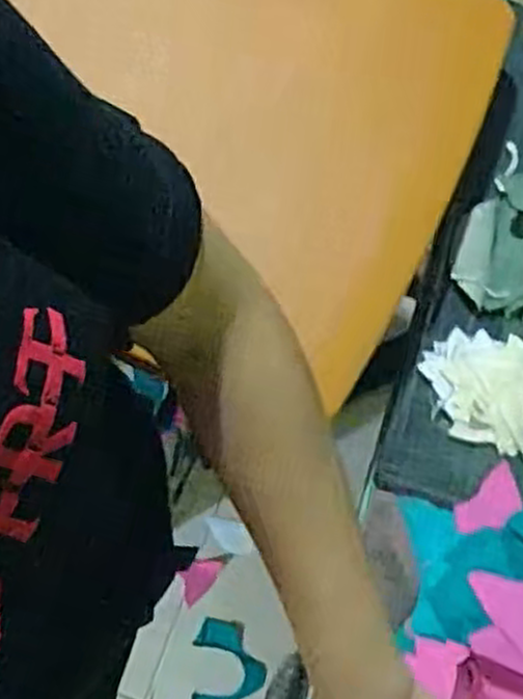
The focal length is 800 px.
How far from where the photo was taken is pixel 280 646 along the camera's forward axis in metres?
1.271

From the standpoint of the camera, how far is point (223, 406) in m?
0.387

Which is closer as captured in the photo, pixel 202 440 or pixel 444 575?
pixel 202 440

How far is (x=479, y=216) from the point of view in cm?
79.2

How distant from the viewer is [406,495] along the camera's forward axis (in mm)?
760

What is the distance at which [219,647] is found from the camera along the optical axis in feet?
4.200

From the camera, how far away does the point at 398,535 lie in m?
0.755

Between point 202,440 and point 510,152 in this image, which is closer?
point 202,440

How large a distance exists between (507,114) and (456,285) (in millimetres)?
229

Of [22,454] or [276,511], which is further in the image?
[276,511]

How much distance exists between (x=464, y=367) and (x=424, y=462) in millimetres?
98

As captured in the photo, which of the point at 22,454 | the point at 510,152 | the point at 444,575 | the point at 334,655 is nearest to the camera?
the point at 22,454

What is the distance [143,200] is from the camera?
0.313 meters

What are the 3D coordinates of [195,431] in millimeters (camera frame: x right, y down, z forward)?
(-33, 40, 391)

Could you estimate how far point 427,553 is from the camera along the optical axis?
0.751 m

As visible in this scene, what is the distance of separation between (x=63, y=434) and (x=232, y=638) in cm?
111.4

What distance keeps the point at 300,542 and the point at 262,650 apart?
969 mm

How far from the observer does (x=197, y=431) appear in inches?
15.39

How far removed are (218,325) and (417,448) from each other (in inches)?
17.13

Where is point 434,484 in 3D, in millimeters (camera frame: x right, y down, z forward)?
(157, 124, 759)

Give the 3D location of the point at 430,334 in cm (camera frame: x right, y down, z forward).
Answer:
(16.3, -1.5, 80.0)

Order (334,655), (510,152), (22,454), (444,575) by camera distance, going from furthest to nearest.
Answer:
(510,152)
(444,575)
(334,655)
(22,454)

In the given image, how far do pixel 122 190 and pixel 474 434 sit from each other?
532 millimetres
